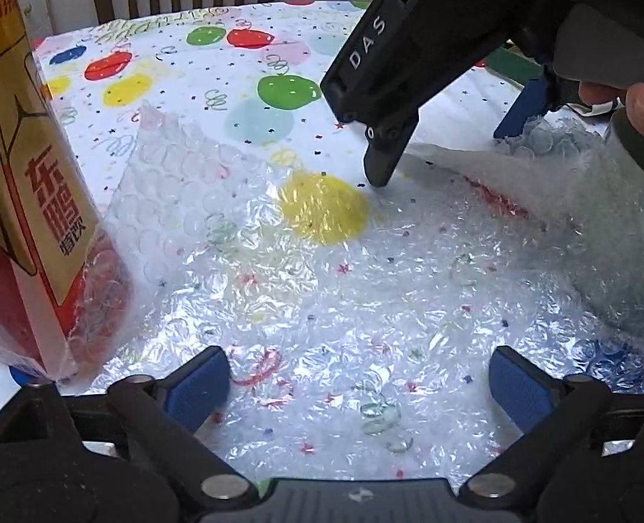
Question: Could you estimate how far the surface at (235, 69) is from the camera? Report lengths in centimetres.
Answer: 30.2 centimetres, roughly.

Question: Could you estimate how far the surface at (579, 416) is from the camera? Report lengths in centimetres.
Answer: 7.3 centimetres, roughly.

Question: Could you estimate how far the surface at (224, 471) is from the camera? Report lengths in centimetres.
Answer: 6.5 centimetres, roughly.

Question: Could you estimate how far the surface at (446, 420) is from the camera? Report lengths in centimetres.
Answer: 14.1 centimetres, roughly.

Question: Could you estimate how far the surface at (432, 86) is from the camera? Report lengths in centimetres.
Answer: 15.2 centimetres, roughly.

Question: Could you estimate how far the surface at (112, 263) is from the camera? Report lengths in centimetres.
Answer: 15.8 centimetres, roughly.

